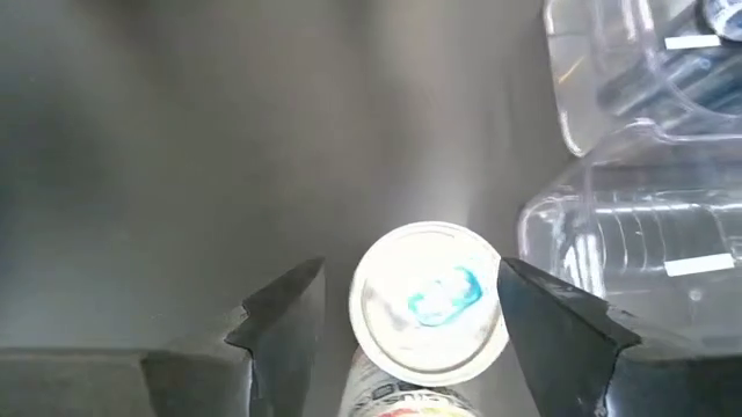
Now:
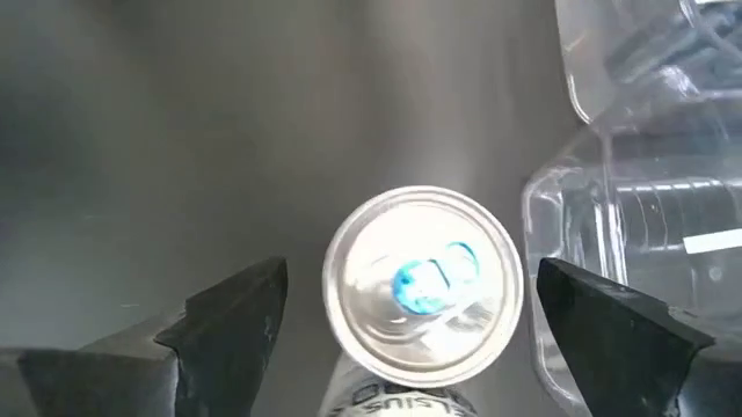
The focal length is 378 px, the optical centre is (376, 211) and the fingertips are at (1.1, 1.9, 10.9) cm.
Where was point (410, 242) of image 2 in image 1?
[421, 264]
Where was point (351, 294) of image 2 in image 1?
[373, 307]
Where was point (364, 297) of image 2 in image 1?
[383, 310]
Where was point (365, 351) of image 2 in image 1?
[383, 356]
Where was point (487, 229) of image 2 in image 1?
[485, 257]
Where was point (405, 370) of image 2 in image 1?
[415, 371]
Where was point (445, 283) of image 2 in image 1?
[449, 300]
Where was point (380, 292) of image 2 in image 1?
[397, 307]
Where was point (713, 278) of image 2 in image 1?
[694, 299]
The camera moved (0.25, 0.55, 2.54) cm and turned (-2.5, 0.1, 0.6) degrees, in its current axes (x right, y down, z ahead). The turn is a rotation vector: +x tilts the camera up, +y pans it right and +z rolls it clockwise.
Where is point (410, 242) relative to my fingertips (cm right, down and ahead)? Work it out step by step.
Match in image 1: (421, 264)
Lens distortion: small, but the point shifts too little to triangulate reliably
Depth ~ 9.6 cm
Right of the camera = (x - centre x) * depth / focal length = (410 - 376) * 9.6 / 378 = 0.9 cm
Down from the camera = (y - centre y) * depth / focal length = (242 - 211) * 9.6 / 378 = 0.8 cm
Offset = (right, down, depth) - fingertips = (0.9, 0.8, 9.6) - (1.1, 1.9, 10.9) = (-0.2, -1.1, -1.3) cm
Between the fingers? maybe
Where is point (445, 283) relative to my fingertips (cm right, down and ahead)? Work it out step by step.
Match in image 1: (449, 300)
Lens distortion: small
Without the rotation = (449, 300) rotated by (2.5, -0.1, -0.6) degrees = (448, 282)
Shift in x = 448 - 445 = 3 px, too small to triangulate
Depth ~ 9.2 cm
Right of the camera = (x - centre x) * depth / focal length = (445 - 376) * 9.2 / 378 = 1.7 cm
Down from the camera = (y - centre y) * depth / focal length = (283 - 211) * 9.2 / 378 = 1.8 cm
Offset = (right, down, depth) - fingertips = (1.7, 1.8, 9.2) - (1.1, 1.9, 10.9) = (0.6, -0.1, -1.7) cm
Between the fingers? yes
